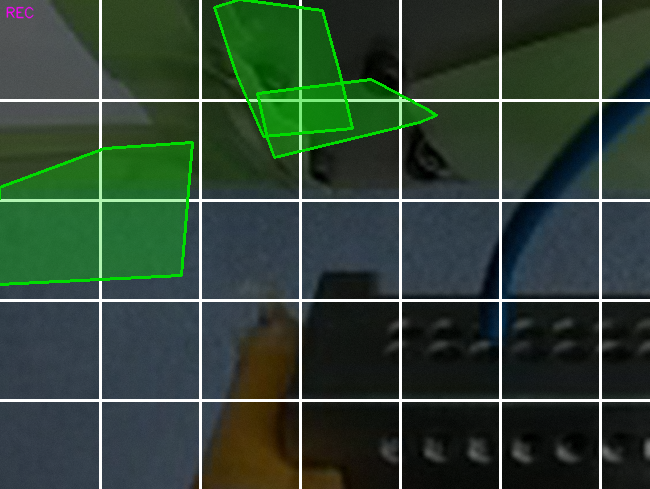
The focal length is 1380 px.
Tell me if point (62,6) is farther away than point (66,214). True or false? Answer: false
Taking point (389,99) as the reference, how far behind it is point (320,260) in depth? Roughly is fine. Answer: about 8 centimeters
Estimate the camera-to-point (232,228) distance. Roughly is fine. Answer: about 41 centimeters
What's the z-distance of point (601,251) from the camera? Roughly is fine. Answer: about 40 centimeters
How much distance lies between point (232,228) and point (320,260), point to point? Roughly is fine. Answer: about 3 centimeters
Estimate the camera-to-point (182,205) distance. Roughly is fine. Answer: about 41 centimeters
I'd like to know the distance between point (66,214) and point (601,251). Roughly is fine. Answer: about 16 centimeters
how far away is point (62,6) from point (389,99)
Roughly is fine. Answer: about 8 centimeters
